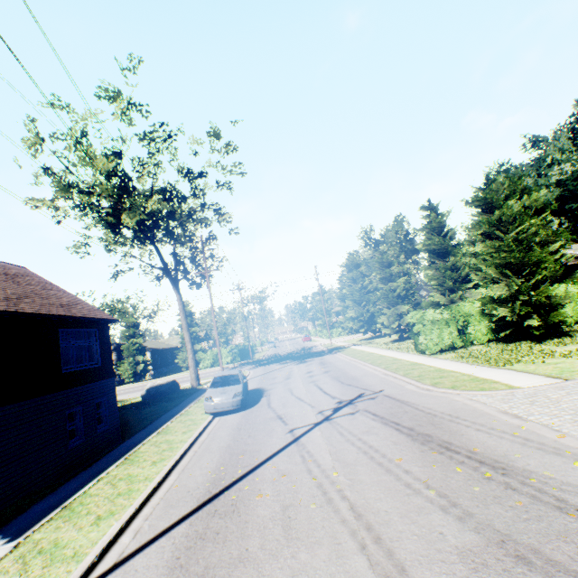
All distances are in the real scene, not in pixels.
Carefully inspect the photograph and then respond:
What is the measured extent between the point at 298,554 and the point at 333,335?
193 feet

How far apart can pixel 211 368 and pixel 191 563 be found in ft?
130

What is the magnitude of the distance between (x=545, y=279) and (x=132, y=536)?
2893 centimetres

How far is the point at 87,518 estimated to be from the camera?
619 cm

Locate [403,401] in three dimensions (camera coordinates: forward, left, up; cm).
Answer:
(1014, -401, -395)

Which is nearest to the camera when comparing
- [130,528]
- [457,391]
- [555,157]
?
[130,528]

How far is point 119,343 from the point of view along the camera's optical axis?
46781 mm

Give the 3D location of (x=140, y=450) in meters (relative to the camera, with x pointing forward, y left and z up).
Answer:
(10.19, 5.24, -5.68)

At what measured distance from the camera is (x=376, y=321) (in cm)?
3788

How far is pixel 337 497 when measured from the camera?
5.38 metres

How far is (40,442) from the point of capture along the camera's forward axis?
11539 mm

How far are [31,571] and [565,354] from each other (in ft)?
57.1

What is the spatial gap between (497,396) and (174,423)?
12.7m

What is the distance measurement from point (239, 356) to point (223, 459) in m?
36.5

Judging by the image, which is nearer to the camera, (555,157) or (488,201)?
(488,201)

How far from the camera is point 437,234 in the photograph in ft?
84.7

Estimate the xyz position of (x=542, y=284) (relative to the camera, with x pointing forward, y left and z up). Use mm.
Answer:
(22859, -20038, 393)

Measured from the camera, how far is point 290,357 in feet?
118

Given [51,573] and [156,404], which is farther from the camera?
[156,404]

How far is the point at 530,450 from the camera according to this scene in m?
5.63

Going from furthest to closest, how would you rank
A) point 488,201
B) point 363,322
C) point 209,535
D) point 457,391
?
point 363,322
point 488,201
point 457,391
point 209,535

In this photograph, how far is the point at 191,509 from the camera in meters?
5.95

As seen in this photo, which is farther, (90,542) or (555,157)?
(555,157)
